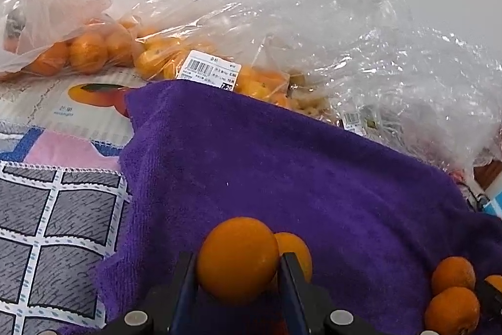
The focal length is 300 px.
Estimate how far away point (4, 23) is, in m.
0.15
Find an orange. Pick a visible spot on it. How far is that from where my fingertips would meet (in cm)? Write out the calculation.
Where the fingertips would meet: at (236, 263), depth ≈ 13.1 cm
Orange: at (237, 260), depth ≈ 10.6 cm
Forward = object depth − fingertip depth = 10.6 − 13.1 = -2.5 cm
Right of the fingertips ≈ 0.0 cm
Down from the fingertips ≈ -0.8 cm
Distance = √(forward² + right² + down²) = √((-2.5)² + 0.0² + (-0.8)²) = 2.6 cm
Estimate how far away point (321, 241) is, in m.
0.20
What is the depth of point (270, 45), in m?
0.28
